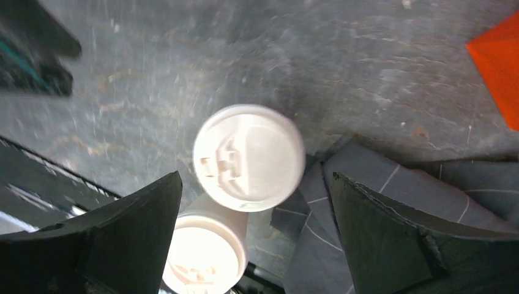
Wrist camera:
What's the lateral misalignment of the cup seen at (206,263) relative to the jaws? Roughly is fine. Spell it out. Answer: left five centimetres
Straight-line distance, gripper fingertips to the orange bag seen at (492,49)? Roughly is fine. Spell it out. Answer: twenty-seven centimetres
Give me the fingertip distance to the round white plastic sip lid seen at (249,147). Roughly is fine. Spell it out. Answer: six centimetres
